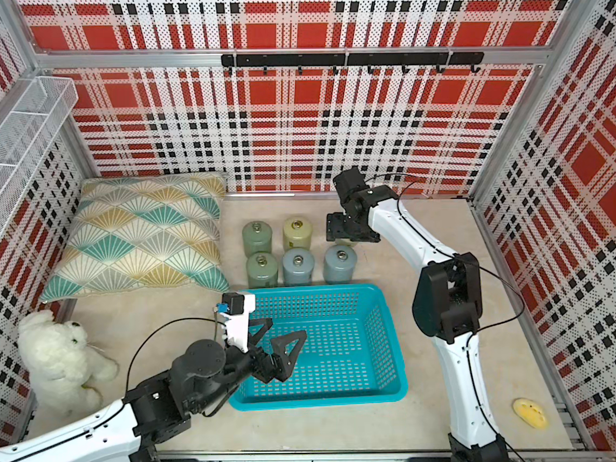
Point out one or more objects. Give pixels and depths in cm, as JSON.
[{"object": "geometric fan pattern pillow", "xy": [155, 232], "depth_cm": 93.6}, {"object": "teal plastic basket", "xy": [348, 354], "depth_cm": 91.2}]
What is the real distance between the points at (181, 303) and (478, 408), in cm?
68.7
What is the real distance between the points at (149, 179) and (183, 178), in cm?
9.2
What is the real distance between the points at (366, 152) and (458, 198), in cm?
34.9
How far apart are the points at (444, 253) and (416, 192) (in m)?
0.688
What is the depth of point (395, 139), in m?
1.143
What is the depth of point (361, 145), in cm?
116.0
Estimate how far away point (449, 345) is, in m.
0.631
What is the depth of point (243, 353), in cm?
62.9
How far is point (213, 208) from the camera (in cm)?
108.3
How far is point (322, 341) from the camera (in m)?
0.936
